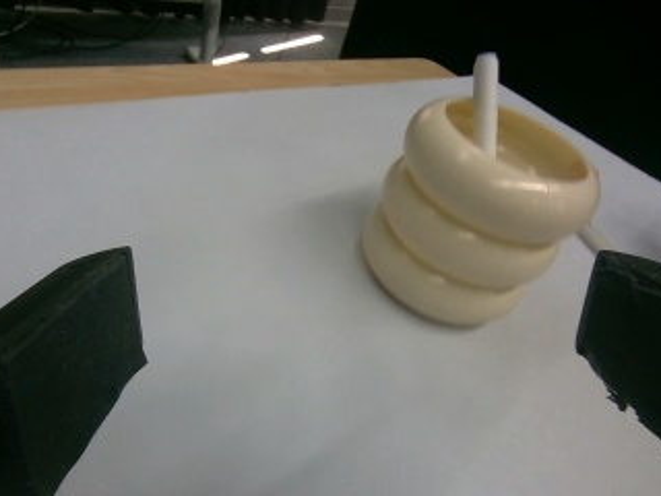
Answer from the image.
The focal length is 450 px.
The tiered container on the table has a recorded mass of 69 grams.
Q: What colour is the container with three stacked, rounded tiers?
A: Cream or ivory
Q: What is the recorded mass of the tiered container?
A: The recorded mass of the tiered container is 69 grams.
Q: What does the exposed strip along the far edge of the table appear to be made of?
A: Light-toned wood
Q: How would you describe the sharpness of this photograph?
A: The photograph is rather soft and slightly blurred, with little fine detail.
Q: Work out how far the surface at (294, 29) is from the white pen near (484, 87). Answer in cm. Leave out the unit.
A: 253.1
